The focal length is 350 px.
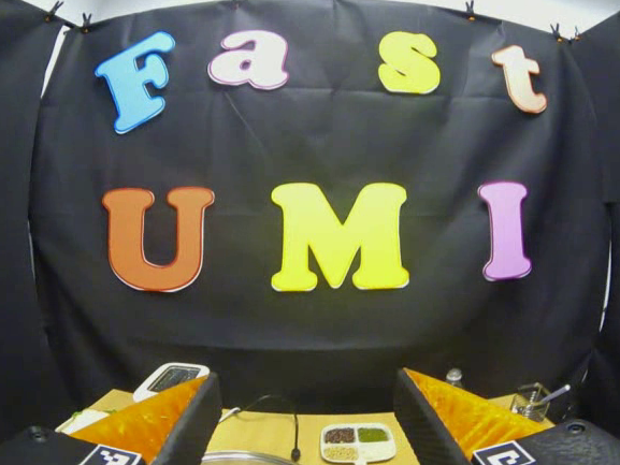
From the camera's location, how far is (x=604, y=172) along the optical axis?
31.55 inches

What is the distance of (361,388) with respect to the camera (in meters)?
0.812

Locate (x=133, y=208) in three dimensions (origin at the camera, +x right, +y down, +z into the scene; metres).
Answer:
(-0.451, -0.068, 0.797)

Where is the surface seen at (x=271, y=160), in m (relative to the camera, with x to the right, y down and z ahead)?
(-0.095, -0.199, 0.819)

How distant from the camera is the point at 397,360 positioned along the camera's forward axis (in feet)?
2.672

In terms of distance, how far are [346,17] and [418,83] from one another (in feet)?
1.047

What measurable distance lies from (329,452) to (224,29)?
1.240 metres

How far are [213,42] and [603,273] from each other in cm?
145.2

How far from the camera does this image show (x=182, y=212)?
80.5cm

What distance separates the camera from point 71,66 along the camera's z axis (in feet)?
2.577

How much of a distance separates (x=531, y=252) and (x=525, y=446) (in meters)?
0.954

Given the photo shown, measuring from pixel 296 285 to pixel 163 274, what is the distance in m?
0.333

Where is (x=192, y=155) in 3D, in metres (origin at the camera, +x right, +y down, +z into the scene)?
(-0.295, -0.221, 0.811)

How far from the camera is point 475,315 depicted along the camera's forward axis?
0.816m

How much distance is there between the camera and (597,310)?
2.671 feet

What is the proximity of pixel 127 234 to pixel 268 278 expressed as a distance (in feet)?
1.270

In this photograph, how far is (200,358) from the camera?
79.6 centimetres

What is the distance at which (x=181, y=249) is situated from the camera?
2.635ft
